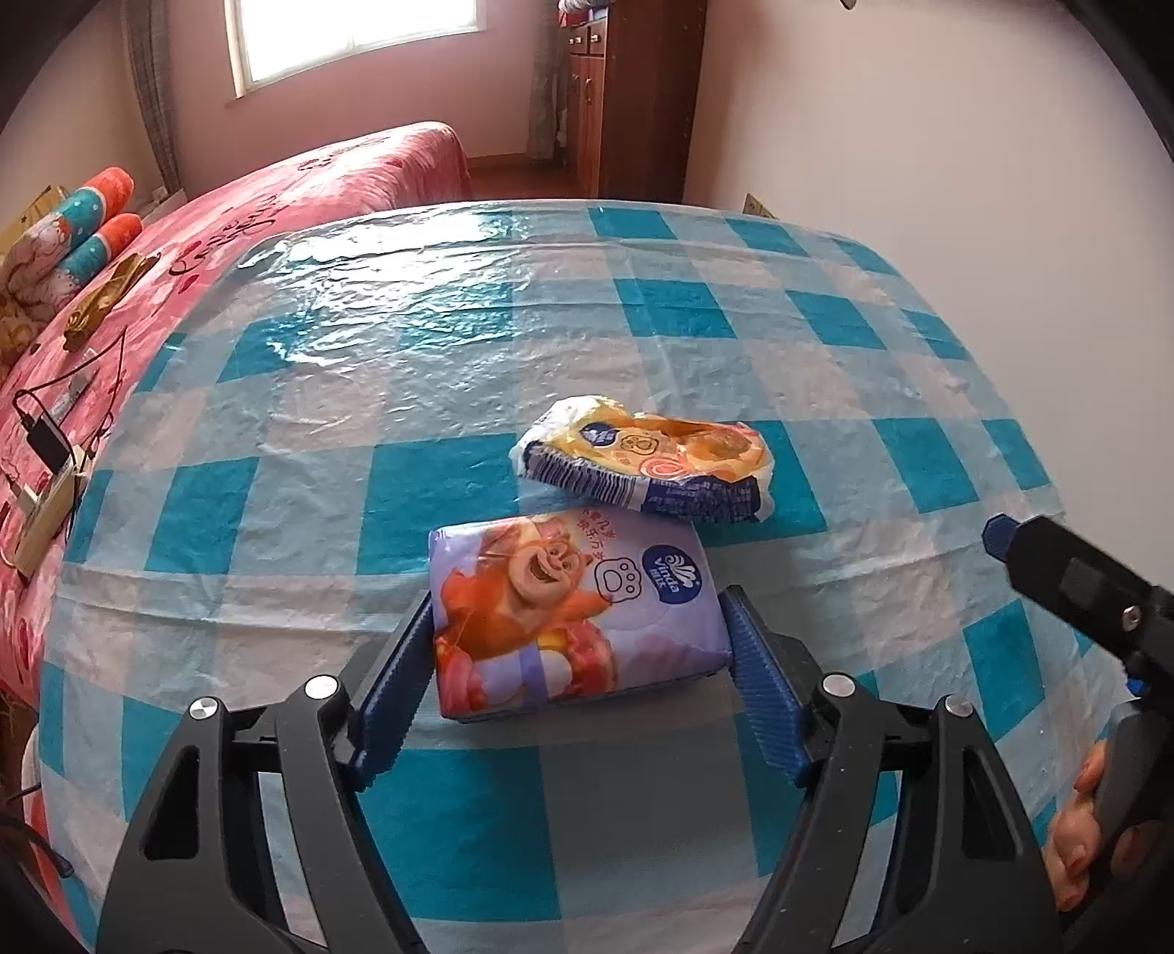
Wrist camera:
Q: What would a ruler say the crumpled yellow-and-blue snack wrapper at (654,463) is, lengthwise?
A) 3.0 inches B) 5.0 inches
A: A) 3.0 inches
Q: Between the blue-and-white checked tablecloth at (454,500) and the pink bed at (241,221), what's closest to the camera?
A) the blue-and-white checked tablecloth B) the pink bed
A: A) the blue-and-white checked tablecloth
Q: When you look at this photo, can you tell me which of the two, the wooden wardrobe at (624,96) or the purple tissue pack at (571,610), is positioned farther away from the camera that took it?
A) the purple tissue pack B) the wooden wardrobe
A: B) the wooden wardrobe
